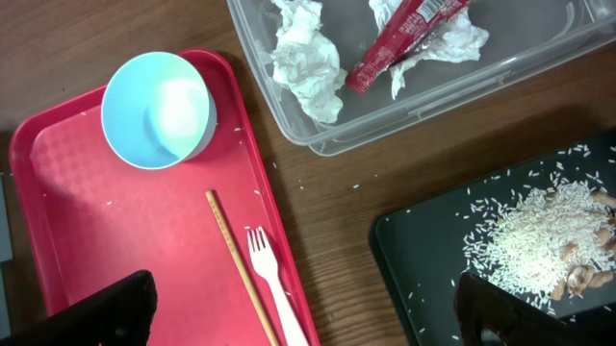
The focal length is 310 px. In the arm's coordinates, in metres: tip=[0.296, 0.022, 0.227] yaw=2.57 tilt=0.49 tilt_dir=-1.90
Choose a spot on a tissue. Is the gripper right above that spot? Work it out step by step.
Tissue: at (309, 73)
Spot straight below the gripper: (334, 216)
Gap right in the picture ≈ -0.022 m
Gap up in the picture ≈ 0.137 m
Picture right, in the arm's axes = (cos(yaw), sin(yaw)) = (cos(2.57), sin(2.57)) = (-0.841, 0.541)
Picture up, in the arm's axes = (-sin(yaw), cos(yaw)) = (-0.541, -0.841)
Move = gap right * picture right + gap up * picture up = -0.022 * (-0.841, 0.541) + 0.137 * (-0.541, -0.841) = (-0.056, -0.127) m
Target = tip + move = (0.296, 0.022) + (-0.056, -0.127) = (0.240, -0.105) m
Distance to move = sqrt((-0.056)^2 + (-0.127)^2) = 0.139 m
Lined up (within 0.02 m)? 0.139 >= 0.02, so no
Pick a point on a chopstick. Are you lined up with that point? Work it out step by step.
Chopstick: at (210, 196)
Spot straight below the gripper: (334, 216)
Gap right in the picture ≈ -0.138 m
Gap up in the picture ≈ 0.020 m
Picture right, in the arm's axes = (cos(yaw), sin(yaw)) = (cos(2.57), sin(2.57)) = (-0.841, 0.541)
Picture up, in the arm's axes = (-sin(yaw), cos(yaw)) = (-0.541, -0.841)
Move = gap right * picture right + gap up * picture up = -0.138 * (-0.841, 0.541) + 0.020 * (-0.541, -0.841) = (0.105, -0.091) m
Target = tip + move = (0.296, 0.022) + (0.105, -0.091) = (0.401, -0.069) m
Distance to move = sqrt(0.105^2 + (-0.091)^2) = 0.139 m
Lined up (within 0.02 m)? 0.139 >= 0.02, so no
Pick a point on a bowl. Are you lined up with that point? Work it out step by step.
Bowl: at (159, 107)
Spot straight below the gripper: (334, 216)
Gap right in the picture ≈ -0.201 m
Gap up in the picture ≈ 0.122 m
Picture right, in the arm's axes = (cos(yaw), sin(yaw)) = (cos(2.57), sin(2.57)) = (-0.841, 0.541)
Picture up, in the arm's axes = (-sin(yaw), cos(yaw)) = (-0.541, -0.841)
Move = gap right * picture right + gap up * picture up = -0.201 * (-0.841, 0.541) + 0.122 * (-0.541, -0.841) = (0.103, -0.211) m
Target = tip + move = (0.296, 0.022) + (0.103, -0.211) = (0.399, -0.189) m
Distance to move = sqrt(0.103^2 + (-0.211)^2) = 0.235 m
Lined up (within 0.02 m)? 0.235 >= 0.02, so no
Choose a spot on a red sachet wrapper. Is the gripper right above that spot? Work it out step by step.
Red sachet wrapper: at (420, 13)
Spot straight below the gripper: (334, 216)
Gap right in the picture ≈ 0.082 m
Gap up in the picture ≈ 0.193 m
Picture right, in the arm's axes = (cos(yaw), sin(yaw)) = (cos(2.57), sin(2.57)) = (-0.841, 0.541)
Picture up, in the arm's axes = (-sin(yaw), cos(yaw)) = (-0.541, -0.841)
Move = gap right * picture right + gap up * picture up = 0.082 * (-0.841, 0.541) + 0.193 * (-0.541, -0.841) = (-0.173, -0.118) m
Target = tip + move = (0.296, 0.022) + (-0.173, -0.118) = (0.123, -0.096) m
Distance to move = sqrt((-0.173)^2 + (-0.118)^2) = 0.209 m
Lined up (within 0.02 m)? 0.209 >= 0.02, so no
